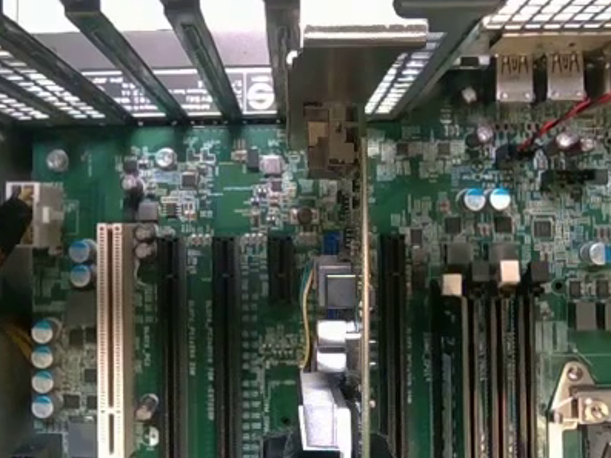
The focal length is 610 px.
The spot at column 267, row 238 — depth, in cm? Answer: ~22.6 cm
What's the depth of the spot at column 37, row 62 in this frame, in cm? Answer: ~15.0 cm
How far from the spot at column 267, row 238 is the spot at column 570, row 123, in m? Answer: ~0.121 m
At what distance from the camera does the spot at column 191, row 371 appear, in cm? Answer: ~22.7 cm
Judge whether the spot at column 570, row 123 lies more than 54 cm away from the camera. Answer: No
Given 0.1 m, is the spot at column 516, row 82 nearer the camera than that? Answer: No
